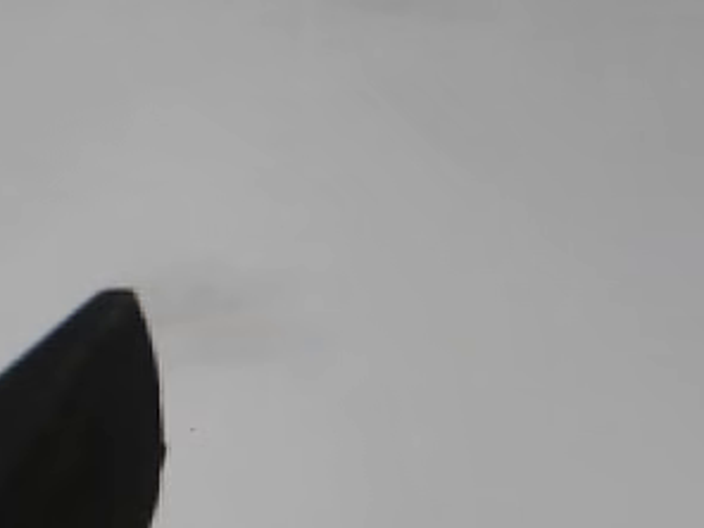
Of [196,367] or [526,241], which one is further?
[526,241]

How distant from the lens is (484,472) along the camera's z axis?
0.345 metres

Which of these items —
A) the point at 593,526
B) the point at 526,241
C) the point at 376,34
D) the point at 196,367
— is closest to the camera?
the point at 593,526

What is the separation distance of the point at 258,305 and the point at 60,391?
272 millimetres

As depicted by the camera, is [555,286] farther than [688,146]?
No

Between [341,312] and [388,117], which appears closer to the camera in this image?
[341,312]

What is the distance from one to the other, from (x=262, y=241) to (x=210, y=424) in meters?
0.064

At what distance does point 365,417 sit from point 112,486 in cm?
24.4

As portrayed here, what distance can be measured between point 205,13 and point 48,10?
0.183ft

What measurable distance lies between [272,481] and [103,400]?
241 mm

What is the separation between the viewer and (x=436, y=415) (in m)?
0.354

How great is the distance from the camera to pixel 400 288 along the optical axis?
376 millimetres

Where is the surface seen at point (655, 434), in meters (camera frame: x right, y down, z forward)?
(0.091, 0.051, 0.352)

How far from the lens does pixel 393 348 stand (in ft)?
1.198

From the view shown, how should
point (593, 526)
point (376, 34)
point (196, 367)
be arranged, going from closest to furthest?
1. point (593, 526)
2. point (196, 367)
3. point (376, 34)

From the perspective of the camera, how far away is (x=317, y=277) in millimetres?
378

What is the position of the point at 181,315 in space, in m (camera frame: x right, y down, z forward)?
(-0.052, 0.015, 0.370)

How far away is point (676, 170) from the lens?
405mm

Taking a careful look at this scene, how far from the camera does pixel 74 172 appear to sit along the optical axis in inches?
15.63

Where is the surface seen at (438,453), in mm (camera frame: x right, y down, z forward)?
(26, 55, 348)

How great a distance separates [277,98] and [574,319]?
132 millimetres

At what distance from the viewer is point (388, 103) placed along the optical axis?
0.418 m

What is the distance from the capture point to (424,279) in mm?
379
